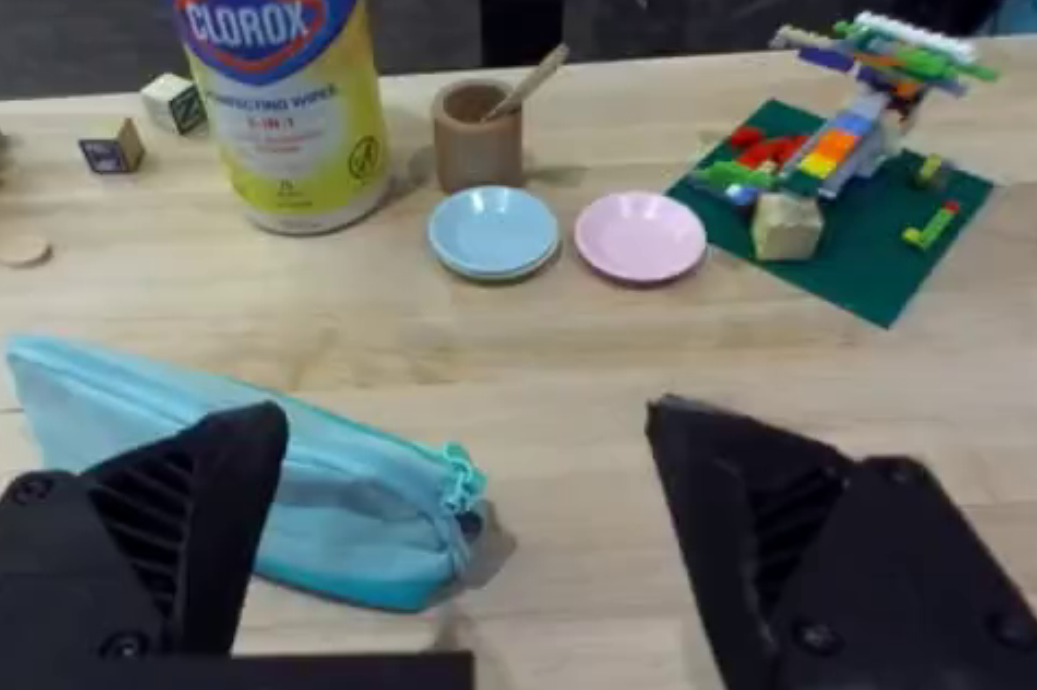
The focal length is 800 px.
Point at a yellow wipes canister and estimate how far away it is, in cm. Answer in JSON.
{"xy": [273, 31], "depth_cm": 41.1}
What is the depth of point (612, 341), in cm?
45.3
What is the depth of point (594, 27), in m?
2.33
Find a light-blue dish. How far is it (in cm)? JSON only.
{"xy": [492, 228], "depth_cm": 50.2}
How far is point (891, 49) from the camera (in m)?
0.45
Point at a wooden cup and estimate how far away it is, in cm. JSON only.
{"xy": [479, 145], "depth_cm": 50.1}
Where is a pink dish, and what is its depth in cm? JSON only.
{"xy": [638, 232], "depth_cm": 49.9}
